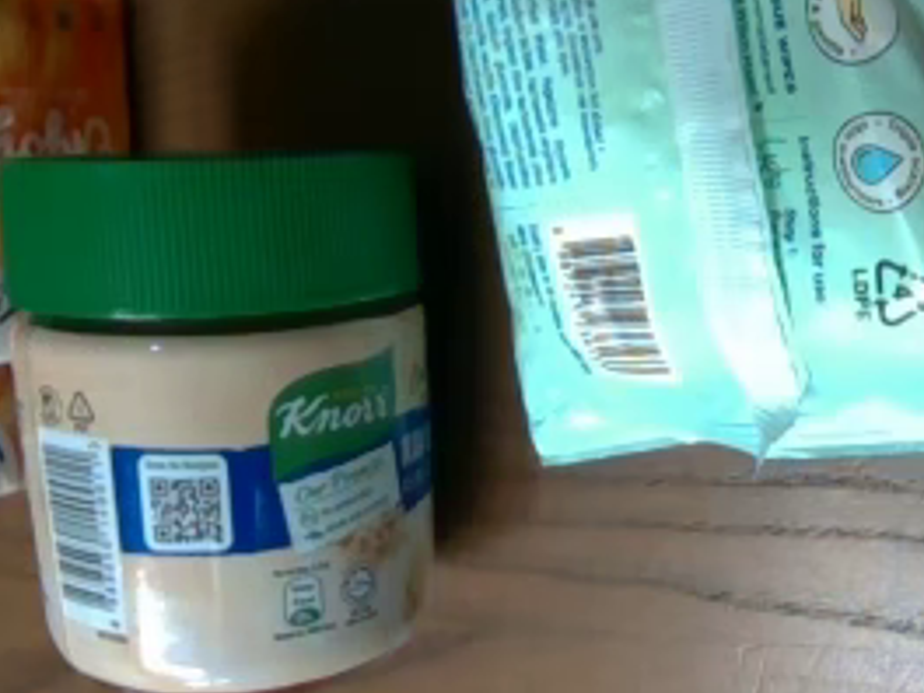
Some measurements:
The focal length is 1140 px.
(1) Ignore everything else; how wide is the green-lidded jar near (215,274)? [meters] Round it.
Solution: roughly 0.06 meters
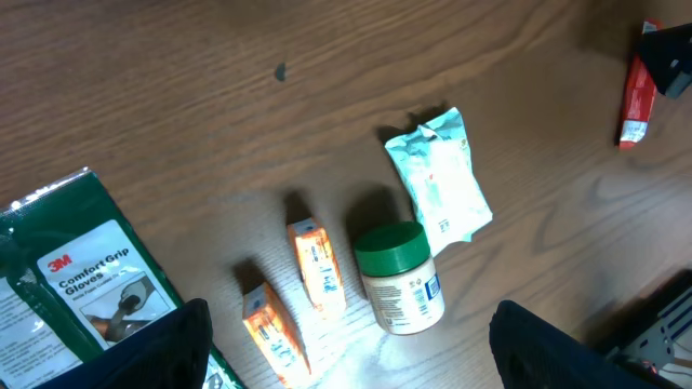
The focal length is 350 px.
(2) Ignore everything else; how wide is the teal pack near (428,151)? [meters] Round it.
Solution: roughly 0.07 meters
